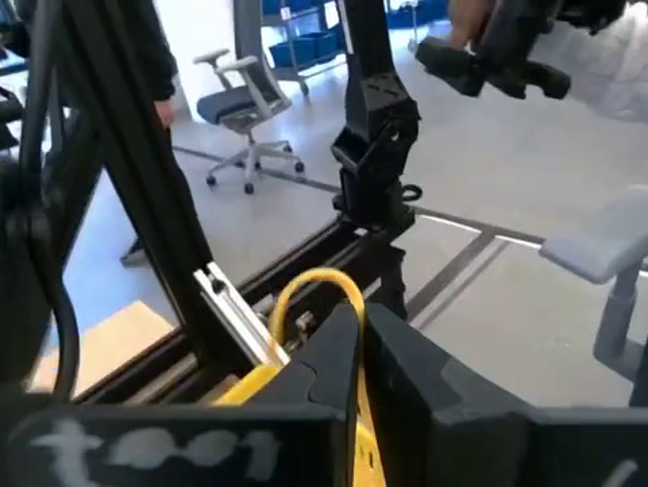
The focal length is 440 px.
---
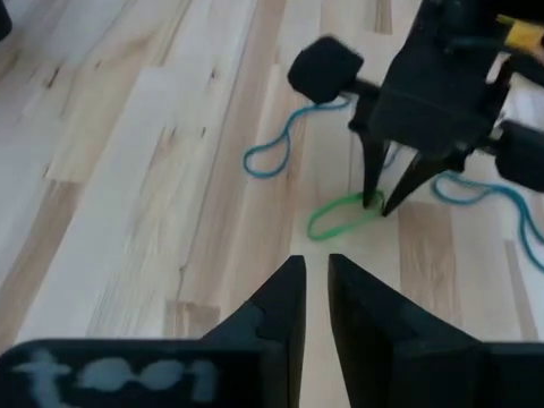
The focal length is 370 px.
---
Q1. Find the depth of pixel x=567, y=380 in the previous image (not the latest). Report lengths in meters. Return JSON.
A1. {"answer_m": 1.26}

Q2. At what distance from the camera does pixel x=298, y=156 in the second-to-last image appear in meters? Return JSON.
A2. {"answer_m": 3.11}

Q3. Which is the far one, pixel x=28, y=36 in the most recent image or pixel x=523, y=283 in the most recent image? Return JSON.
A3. {"answer": "pixel x=28, y=36 in the most recent image"}

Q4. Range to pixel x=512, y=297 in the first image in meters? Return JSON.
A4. {"answer_m": 1.60}

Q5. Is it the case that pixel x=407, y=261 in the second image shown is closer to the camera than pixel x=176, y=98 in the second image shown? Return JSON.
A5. {"answer": true}

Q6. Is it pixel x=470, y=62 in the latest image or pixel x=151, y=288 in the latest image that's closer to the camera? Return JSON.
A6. {"answer": "pixel x=470, y=62 in the latest image"}

